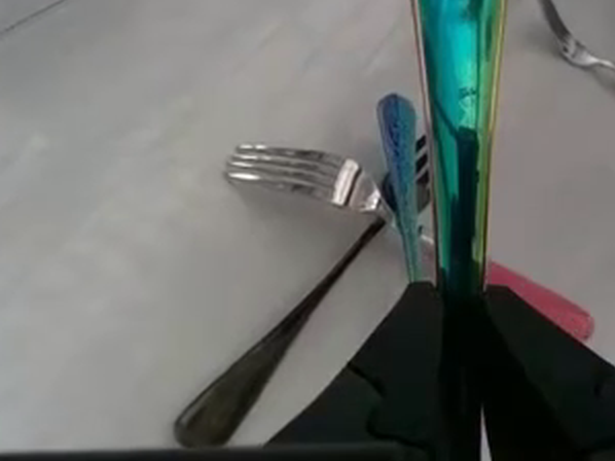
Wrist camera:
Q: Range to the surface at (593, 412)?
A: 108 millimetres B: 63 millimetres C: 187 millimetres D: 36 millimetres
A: B
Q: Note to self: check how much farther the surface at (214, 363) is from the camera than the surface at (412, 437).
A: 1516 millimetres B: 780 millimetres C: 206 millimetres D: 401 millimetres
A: C
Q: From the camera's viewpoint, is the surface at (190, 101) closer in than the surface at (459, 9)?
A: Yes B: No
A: B
